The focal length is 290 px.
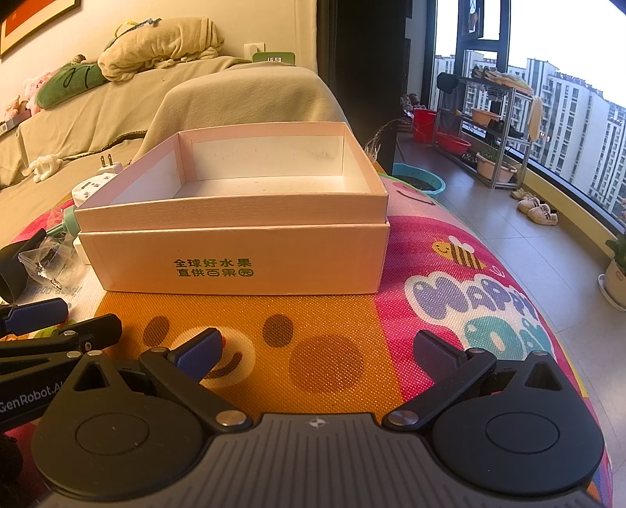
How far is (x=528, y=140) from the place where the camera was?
153.2 centimetres

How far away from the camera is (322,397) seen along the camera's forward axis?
0.422 feet

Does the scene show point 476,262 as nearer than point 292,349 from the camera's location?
No

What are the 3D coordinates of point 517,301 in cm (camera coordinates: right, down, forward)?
(16.1, 3.0, 19.4)

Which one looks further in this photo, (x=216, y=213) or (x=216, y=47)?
(x=216, y=47)

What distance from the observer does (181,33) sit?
0.687 meters

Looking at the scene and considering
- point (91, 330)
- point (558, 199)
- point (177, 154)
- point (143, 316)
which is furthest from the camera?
point (558, 199)

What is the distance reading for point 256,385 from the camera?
0.133 metres

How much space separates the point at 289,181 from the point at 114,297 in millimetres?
218

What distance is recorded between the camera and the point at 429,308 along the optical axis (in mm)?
173

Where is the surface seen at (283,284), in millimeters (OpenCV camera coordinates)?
(-20, 12, 174)

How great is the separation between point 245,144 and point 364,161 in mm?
167

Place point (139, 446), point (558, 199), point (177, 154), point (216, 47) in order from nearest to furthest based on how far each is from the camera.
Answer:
point (139, 446) < point (177, 154) < point (216, 47) < point (558, 199)

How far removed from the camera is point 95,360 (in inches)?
2.63

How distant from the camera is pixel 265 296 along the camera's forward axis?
0.181m

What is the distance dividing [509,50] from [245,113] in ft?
8.457

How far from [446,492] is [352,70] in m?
0.926

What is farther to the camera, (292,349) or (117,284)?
(117,284)

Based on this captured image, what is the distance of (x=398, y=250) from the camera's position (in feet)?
0.722

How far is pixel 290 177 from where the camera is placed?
0.326 metres

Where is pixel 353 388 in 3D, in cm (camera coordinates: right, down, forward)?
(1.8, 6.0, 13.2)

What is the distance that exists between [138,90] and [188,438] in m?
1.168

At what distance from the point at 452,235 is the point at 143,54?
1.121 meters
